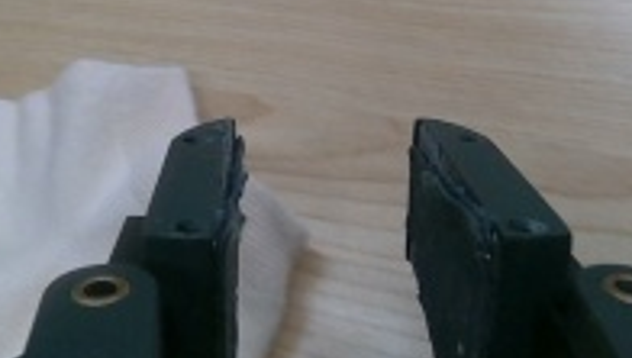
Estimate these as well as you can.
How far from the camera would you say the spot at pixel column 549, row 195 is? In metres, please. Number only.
0.139
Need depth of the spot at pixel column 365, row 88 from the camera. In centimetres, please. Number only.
16.1
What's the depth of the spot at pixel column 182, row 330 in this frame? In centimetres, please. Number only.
7.3
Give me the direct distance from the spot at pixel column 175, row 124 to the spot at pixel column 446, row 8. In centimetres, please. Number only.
7.1
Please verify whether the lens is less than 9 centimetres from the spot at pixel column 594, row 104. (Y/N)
N.
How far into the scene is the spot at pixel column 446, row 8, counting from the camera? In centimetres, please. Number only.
16.9
